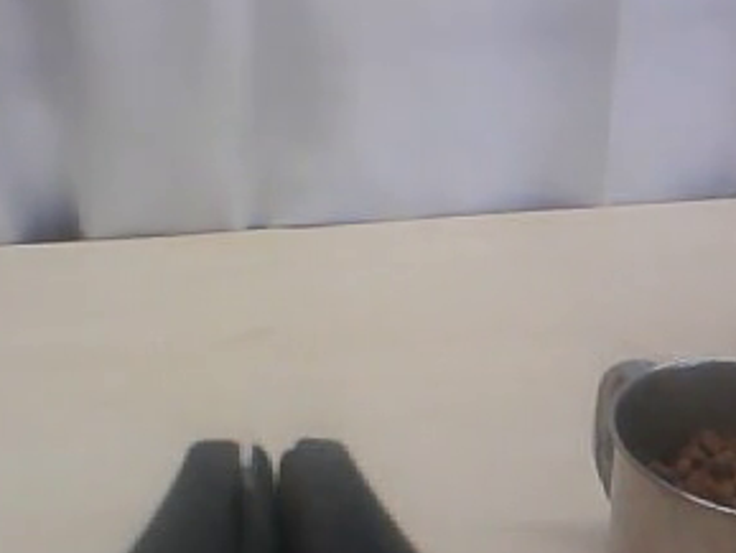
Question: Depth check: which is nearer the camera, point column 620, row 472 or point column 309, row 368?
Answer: Point column 620, row 472.

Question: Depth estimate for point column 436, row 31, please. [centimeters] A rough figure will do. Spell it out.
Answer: Sixty-five centimetres.

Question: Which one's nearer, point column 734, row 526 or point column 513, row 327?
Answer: Point column 734, row 526.

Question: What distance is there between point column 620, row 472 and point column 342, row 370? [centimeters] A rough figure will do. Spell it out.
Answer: Twenty-one centimetres.

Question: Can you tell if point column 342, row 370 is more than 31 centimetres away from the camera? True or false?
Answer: True.

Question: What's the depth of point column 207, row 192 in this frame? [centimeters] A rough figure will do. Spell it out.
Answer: Sixty-nine centimetres.

